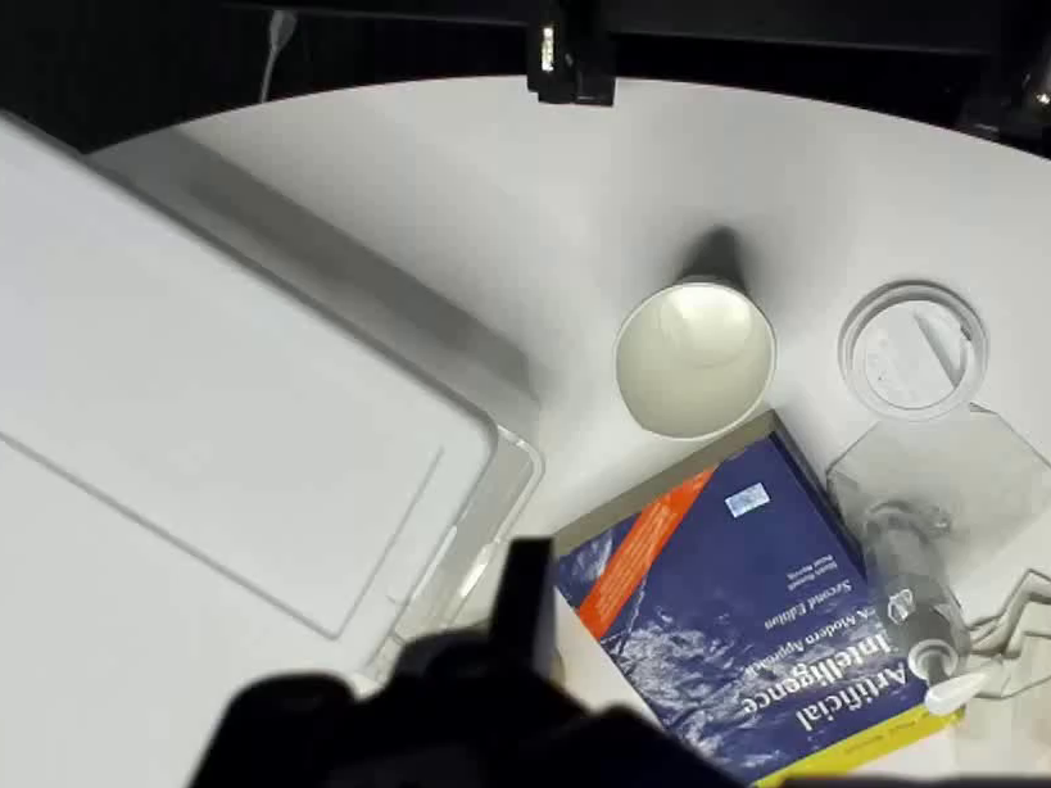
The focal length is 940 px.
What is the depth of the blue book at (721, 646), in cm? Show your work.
Actual size ≈ 17.2 cm
Opposite edges: (639, 694), (862, 565)
Size in the image = √((862 - 639)² + (694 - 565)²) = 258 px
Distance = focal length × actual size / size in the image = 940 × 17.2 / 258 = 62.7 cm
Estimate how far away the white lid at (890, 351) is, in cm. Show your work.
Actual size ≈ 9.0 cm
Opposite edges: (839, 351), (986, 351)
Size in the image = 986 - 839 = 147 px
Distance = focal length × actual size / size in the image = 940 × 9.0 / 147 = 57.6 cm
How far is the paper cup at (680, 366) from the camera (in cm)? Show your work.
Actual size ≈ 8.8 cm
Opposite edges: (621, 396), (769, 322)
Size in the image = √((769 - 621)² + (396 - 322)²) = 165 px
Distance = focal length × actual size / size in the image = 940 × 8.8 / 165 = 50.1 cm
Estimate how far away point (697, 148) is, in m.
0.565
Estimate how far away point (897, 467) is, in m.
0.613
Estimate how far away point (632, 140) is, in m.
0.568
